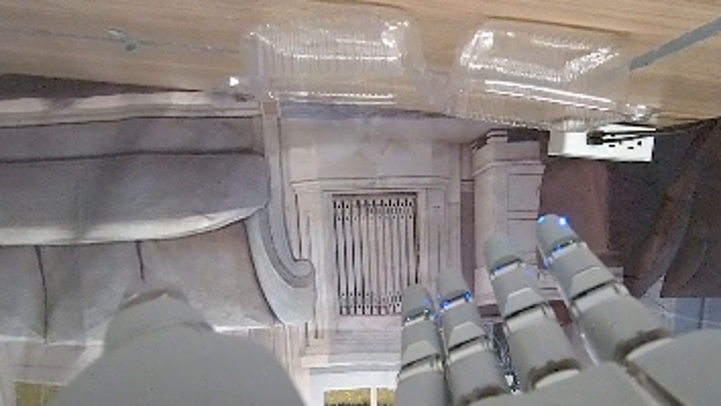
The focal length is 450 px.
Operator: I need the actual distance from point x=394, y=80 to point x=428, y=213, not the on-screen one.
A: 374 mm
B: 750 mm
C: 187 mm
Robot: A: 374 mm
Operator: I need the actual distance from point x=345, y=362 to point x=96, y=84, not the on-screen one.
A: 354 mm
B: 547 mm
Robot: B: 547 mm
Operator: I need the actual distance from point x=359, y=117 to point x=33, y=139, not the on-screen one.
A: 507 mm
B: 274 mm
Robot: A: 507 mm
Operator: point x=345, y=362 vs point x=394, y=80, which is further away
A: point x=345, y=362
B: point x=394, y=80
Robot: A: point x=345, y=362
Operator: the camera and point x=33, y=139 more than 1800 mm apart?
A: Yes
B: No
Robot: B: No
